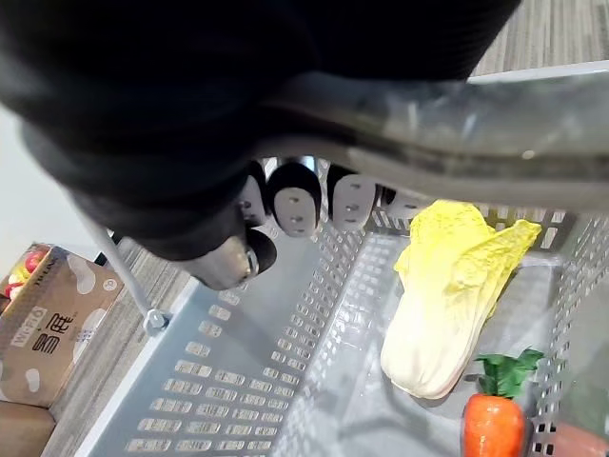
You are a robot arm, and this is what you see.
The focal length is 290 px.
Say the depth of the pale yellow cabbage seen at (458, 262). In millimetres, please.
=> 268 millimetres
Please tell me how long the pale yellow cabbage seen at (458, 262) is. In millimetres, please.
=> 178 millimetres
